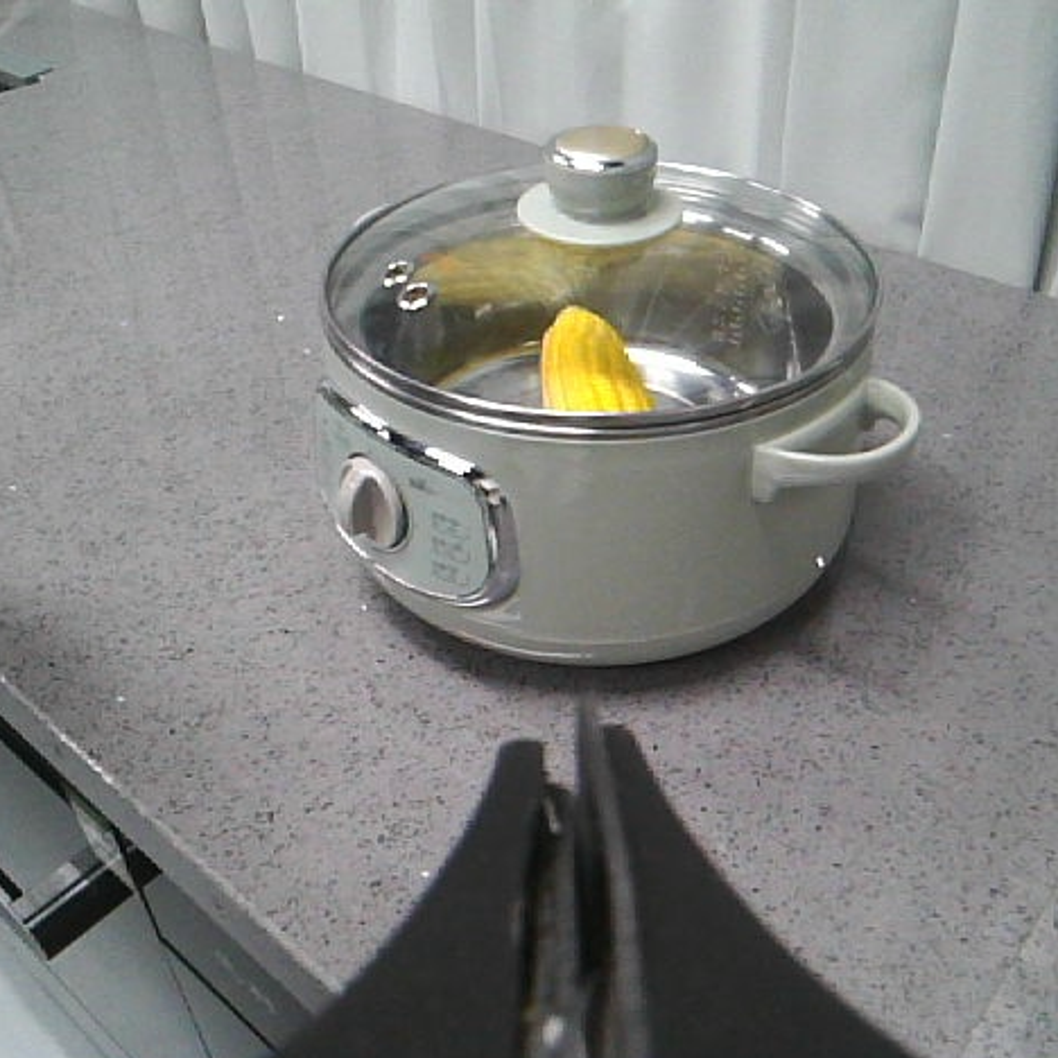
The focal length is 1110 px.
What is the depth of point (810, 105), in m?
0.789
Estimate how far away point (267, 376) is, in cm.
68.6
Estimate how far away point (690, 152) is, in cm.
88.7
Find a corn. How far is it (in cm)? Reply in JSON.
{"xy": [588, 374], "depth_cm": 50.6}
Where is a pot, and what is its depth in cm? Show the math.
Pixel: (564, 536)
Endpoints: (336, 515), (878, 289)
Size in the image = √((878 - 336)² + (515 - 289)²) = 587 px
Actual size ≈ 24.1 cm
Depth = focal length · actual size / size in the image = 1110 · 24.1 / 587 = 45.6 cm
